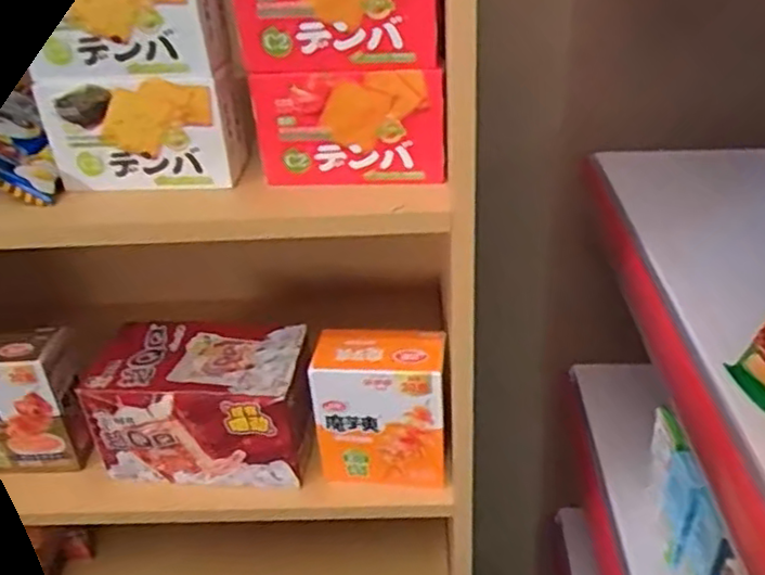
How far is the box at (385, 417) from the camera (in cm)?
71.4
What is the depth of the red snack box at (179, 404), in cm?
75.6
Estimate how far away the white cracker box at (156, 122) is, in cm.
60.9
